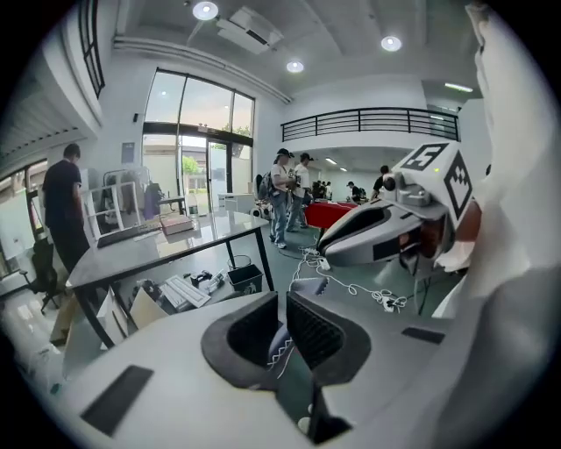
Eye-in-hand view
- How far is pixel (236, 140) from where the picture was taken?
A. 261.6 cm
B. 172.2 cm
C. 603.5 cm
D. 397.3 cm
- D
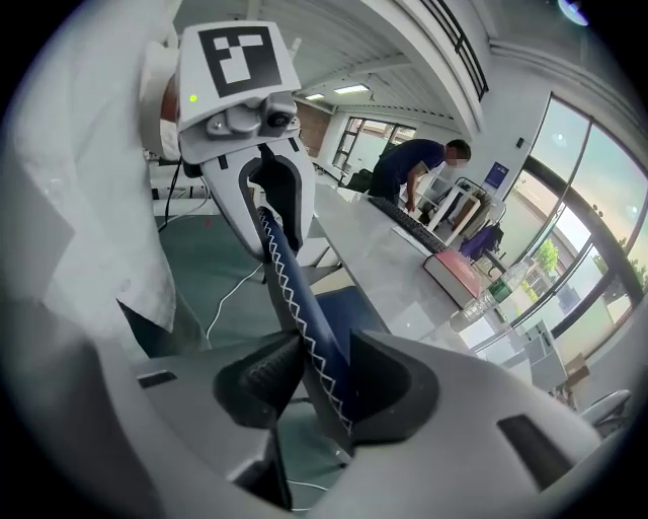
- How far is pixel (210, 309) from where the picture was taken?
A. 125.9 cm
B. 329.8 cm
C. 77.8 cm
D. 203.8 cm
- C
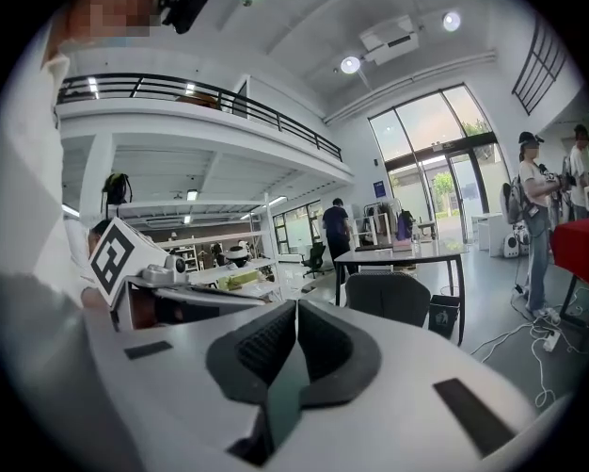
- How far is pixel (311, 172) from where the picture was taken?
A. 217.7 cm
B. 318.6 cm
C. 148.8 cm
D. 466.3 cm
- B
